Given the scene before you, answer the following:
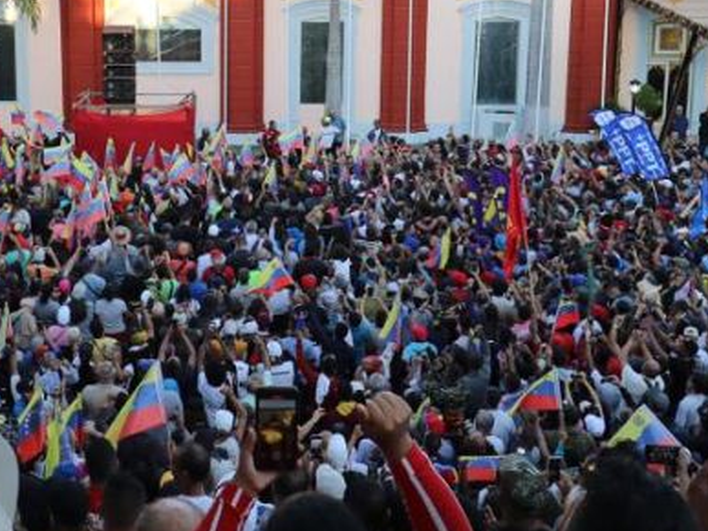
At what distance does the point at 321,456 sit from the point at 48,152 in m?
10.6

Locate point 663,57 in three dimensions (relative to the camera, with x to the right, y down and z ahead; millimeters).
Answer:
(6502, -4424, 29292)

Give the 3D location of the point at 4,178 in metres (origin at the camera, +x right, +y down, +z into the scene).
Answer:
(-5.01, -1.27, 18.17)

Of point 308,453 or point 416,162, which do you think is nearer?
point 308,453

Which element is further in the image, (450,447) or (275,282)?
(275,282)

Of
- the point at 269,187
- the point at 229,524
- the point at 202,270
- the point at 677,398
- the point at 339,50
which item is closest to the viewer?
the point at 229,524

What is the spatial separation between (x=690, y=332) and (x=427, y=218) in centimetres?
551

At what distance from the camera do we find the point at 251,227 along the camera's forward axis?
585 inches

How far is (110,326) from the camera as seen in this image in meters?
10.7

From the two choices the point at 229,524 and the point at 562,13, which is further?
the point at 562,13

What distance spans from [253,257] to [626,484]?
435 inches

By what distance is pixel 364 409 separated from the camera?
291 centimetres

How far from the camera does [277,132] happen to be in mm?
25085

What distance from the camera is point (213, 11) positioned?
28177mm

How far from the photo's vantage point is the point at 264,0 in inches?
1115

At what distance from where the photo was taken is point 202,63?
28.4m

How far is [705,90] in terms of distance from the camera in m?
29.3

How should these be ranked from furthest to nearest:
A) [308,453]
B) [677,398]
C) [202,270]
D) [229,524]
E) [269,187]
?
[269,187] > [202,270] > [677,398] > [308,453] > [229,524]

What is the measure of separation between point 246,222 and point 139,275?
12.3 feet

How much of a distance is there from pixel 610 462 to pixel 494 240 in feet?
42.3

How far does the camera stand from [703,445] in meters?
8.67

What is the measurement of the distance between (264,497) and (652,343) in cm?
548

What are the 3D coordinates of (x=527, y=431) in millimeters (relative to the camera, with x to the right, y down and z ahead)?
(1089, 1061, 8488)
